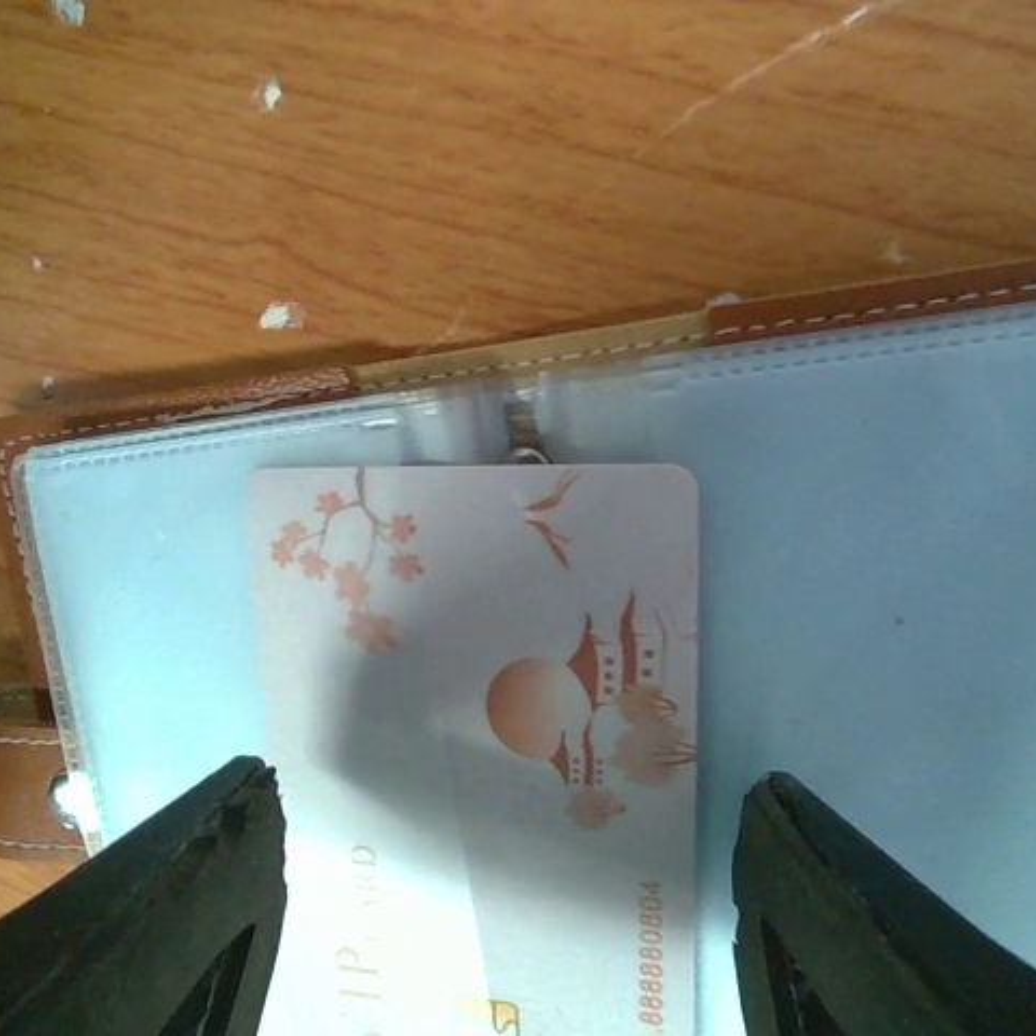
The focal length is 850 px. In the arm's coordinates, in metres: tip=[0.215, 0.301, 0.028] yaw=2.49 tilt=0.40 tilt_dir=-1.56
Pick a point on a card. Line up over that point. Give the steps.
Card: pixel (475, 631)
Where the gripper would land: (530, 780)
Gap right in the picture ≈ -0.006 m
Gap up in the picture ≈ 0.018 m
Picture right, in the arm's axes = (cos(yaw), sin(yaw)) = (cos(2.49), sin(2.49)) = (-0.795, 0.606)
Picture up, in the arm's axes = (-sin(yaw), cos(yaw)) = (-0.606, -0.795)
Move = gap right × picture right + gap up × picture up = -0.006 × (-0.795, 0.606) + 0.018 × (-0.606, -0.795) = (-0.006, -0.018) m
New position = tip + move = (0.215, 0.301) + (-0.006, -0.018) = (0.209, 0.283) m
Length of the move = √((-0.006)² + (-0.018)²) = 0.019 m
Already lined up (within 0.02 m)? 0.019 < 0.02, so yes
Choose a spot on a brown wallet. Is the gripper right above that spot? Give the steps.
Brown wallet: pixel (11, 765)
Where the gripper would land: (530, 780)
Gap right in the picture ≈ -0.077 m
Gap up in the picture ≈ -0.007 m
Picture right, in the arm's axes = (cos(yaw), sin(yaw)) = (cos(2.49), sin(2.49)) = (-0.795, 0.606)
Picture up, in the arm's axes = (-sin(yaw), cos(yaw)) = (-0.606, -0.795)
Move = gap right × picture right + gap up × picture up = -0.077 × (-0.795, 0.606) + (-0.007) × (-0.606, -0.795) = (0.065, -0.041) m
New position = tip + move = (0.215, 0.301) + (0.065, -0.041) = (0.280, 0.260) m
Length of the move = √(0.065² + (-0.041)²) = 0.077 m
Lined up (within 0.02 m)? 0.077 ≥ 0.02, so no
